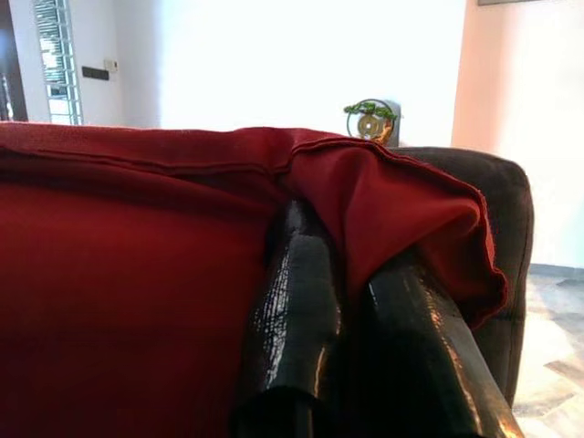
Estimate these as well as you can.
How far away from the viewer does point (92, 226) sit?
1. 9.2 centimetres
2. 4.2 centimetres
1. 9.2 centimetres
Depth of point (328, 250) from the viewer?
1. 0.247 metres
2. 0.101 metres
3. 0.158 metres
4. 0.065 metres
4. 0.065 metres
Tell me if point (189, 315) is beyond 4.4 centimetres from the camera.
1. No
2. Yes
2. Yes
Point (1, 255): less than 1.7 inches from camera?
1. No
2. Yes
1. No
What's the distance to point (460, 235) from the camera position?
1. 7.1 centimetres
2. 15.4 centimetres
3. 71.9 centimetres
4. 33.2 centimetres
1. 7.1 centimetres
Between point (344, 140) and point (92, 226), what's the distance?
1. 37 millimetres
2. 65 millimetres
2. 65 millimetres
